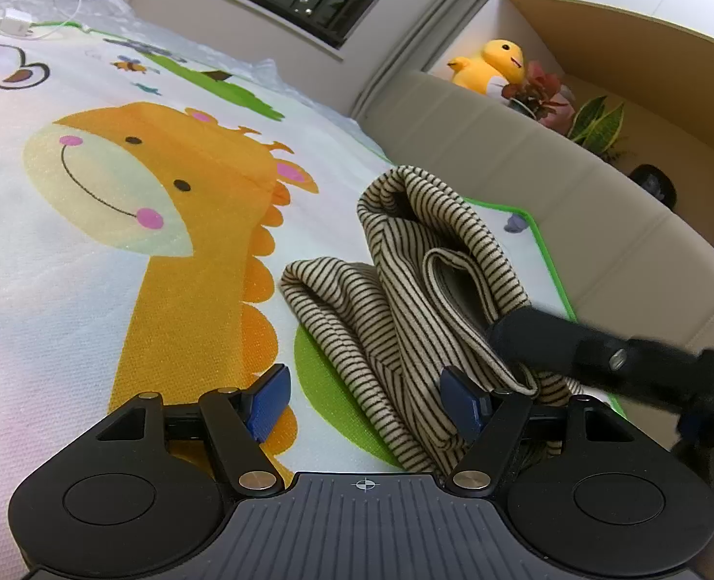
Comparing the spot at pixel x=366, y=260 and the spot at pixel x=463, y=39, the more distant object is the spot at pixel x=463, y=39.
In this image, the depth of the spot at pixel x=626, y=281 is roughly 17.9 inches.
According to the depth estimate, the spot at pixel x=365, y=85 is 72.3 inches from the camera.
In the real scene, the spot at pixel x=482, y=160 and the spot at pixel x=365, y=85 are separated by 55.0 inches, point to point.
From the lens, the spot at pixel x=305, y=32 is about 62.6 inches away.
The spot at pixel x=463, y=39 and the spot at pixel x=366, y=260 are 51.5 inches apart.
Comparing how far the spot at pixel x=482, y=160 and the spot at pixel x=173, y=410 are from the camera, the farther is the spot at pixel x=482, y=160.
